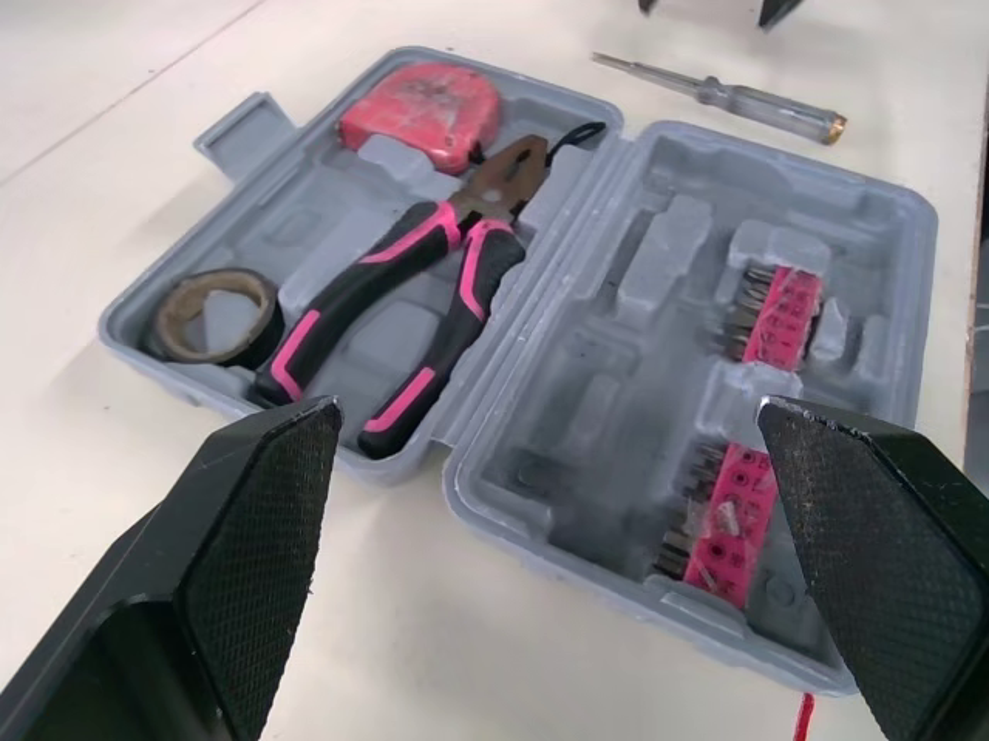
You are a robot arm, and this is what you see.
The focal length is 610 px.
### Distance, the pliers @ (475, 219) to the thin screwdriver @ (801, 119), in m?
0.175 metres.

### Am I right that the tape roll is wider than 0.084 metres? (yes/no)
No.

### Which is farther out, the tape roll or the thin screwdriver?
The thin screwdriver.

